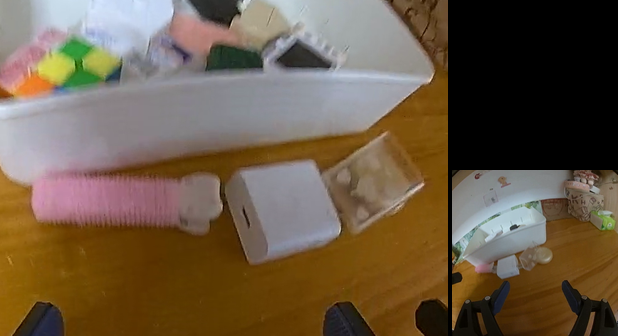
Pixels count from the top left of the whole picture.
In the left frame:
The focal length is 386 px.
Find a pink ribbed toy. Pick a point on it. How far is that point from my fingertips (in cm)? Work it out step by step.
Where the fingertips would meet: pixel (188, 304), depth ~ 13.1 cm
Pink ribbed toy: pixel (119, 201), depth ~ 20.4 cm
Forward = object depth - fingertip depth = 20.4 - 13.1 = 7.3 cm
Right of the fingertips ~ -3.7 cm
Down from the fingertips ~ -3.6 cm
Straight-line distance = sqrt(forward**2 + right**2 + down**2) = sqrt(7.3**2 + (-3.7)**2 + (-3.6)**2) = 8.9 cm
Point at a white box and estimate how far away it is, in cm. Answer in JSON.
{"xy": [282, 212], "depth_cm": 21.6}
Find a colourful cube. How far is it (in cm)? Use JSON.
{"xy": [62, 71], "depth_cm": 19.0}
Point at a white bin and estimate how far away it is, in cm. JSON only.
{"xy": [188, 122], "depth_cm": 20.3}
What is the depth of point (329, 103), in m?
0.230
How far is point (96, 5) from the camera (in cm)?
22.2
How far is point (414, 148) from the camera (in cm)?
32.2
